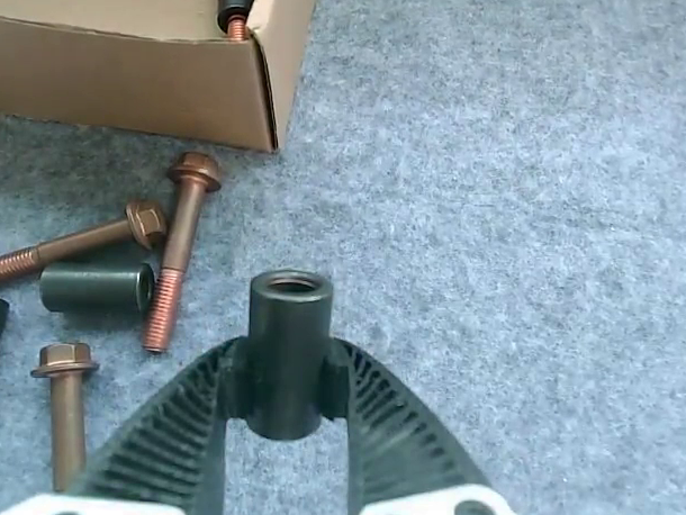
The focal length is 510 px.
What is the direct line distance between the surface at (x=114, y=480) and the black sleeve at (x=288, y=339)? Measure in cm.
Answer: Somewhere around 4.4cm.
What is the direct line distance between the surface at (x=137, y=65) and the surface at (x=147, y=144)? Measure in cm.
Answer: Somewhere around 5.2cm.
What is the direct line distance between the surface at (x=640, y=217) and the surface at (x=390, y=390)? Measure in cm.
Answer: Somewhere around 15.1cm.
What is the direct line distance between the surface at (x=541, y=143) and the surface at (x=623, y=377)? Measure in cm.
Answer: Somewhere around 9.7cm.
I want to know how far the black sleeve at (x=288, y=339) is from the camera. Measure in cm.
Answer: That's 11.4cm.
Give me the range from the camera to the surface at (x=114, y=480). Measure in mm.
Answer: Looks like 81mm.
